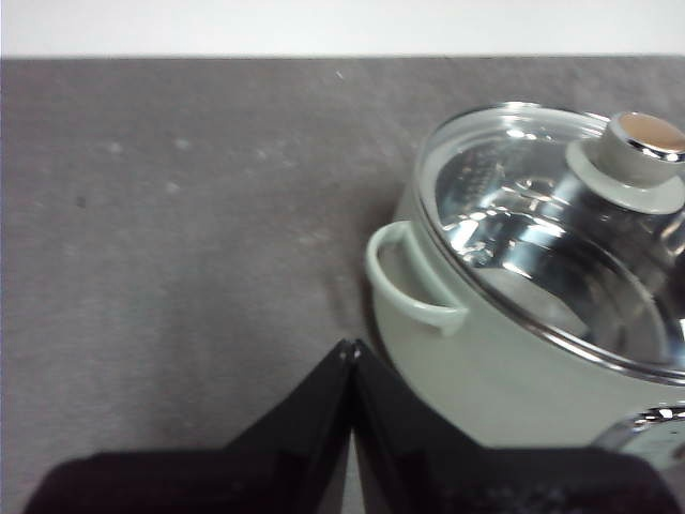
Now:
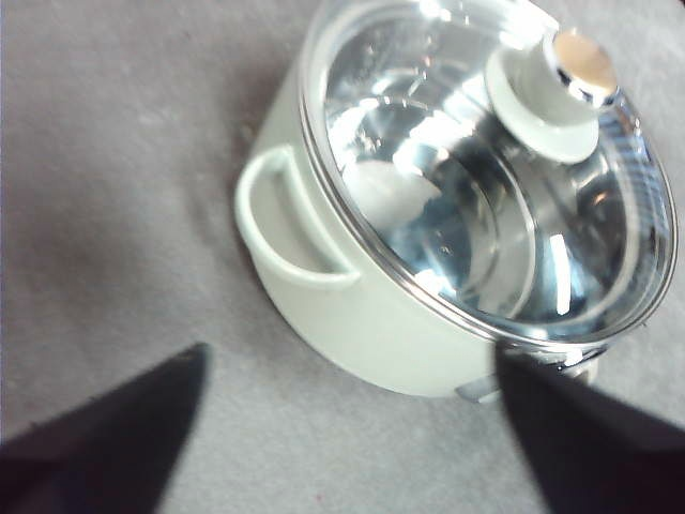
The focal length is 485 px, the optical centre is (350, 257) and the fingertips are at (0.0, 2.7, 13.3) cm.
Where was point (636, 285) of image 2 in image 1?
out of view
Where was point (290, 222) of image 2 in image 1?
[408, 277]
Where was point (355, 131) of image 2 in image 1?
[469, 239]
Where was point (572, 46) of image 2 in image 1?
[635, 123]
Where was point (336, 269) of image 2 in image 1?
[446, 305]
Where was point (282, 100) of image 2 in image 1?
[401, 204]
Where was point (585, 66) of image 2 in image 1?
[652, 135]
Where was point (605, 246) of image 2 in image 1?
out of view
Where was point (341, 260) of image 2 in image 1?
[451, 299]
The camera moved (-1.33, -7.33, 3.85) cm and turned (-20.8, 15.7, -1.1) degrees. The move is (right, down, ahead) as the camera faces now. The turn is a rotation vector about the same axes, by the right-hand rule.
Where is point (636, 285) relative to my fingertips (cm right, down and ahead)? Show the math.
Same point in image 1: out of view, so can't triangulate
Depth by eye: about 27.3 cm
Right of the camera = (x - centre x) * depth / focal length = (636 - 350) * 27.3 / 485 = 16.1 cm
Down from the camera = (y - centre y) * depth / focal length = (285 - 257) * 27.3 / 485 = 1.6 cm
From the fingertips = (right, down, depth) - fingertips = (16.1, 1.6, 27.3) - (0.0, 2.7, 13.3) = (16.1, -1.1, 14.0) cm
Would closing now pinch that exact spot? no
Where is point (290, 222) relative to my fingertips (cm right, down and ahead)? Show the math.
Same point in image 1: (408, 277)
Lens distortion: small
Corrected for the turn = (408, 277) rotated by (20.8, -15.7, 1.1) degrees = (274, 94)
Shift in y = 94 - 222 = -128 px
Pixels from centre = 94 - 257 = -163 px
Depth = (focal length * move down - pixels from centre * move ahead) / shift = (485 * (-7.33) - (-163) * 3.85) / (-128) = (-3555.05 - (-627.55)) / (-128) = -2927.5 / (-128) = 22.9 cm
Right of the camera = (x - centre x) * depth / focal length = (290 - 350) * 22.9 / 485 = -2.8 cm
Down from the camera = (y - centre y) * depth / focal length = (222 - 257) * 22.9 / 485 = -1.7 cm
From the fingertips = (right, down, depth) - fingertips = (-2.8, -1.7, 22.9) - (0.0, 2.7, 13.3) = (-2.8, -4.4, 9.6) cm
Would closing now pinch that exact spot? no
